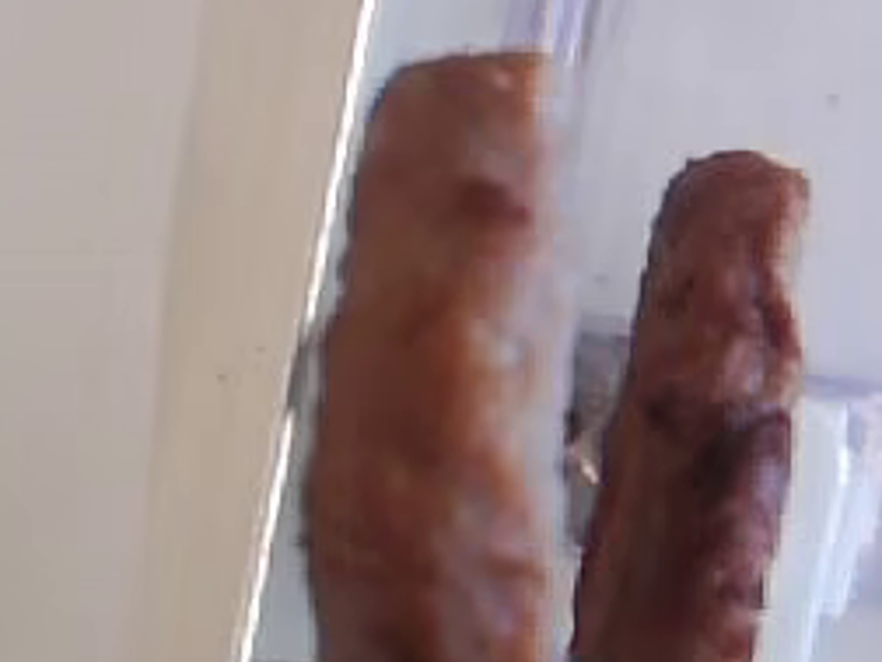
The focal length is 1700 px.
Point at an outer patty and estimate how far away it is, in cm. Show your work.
Location: (432, 488)
Opposite edges: (320, 640), (558, 649)
Span in the image = √((558 - 320)² + (649 - 640)²) = 238 px
Real span ≈ 1.4 cm
Depth = focal length · real span / span in the image = 1700 · 1.4 / 238 = 10.0 cm
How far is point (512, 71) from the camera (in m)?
0.120
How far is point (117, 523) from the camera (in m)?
0.272
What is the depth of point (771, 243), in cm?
18.3
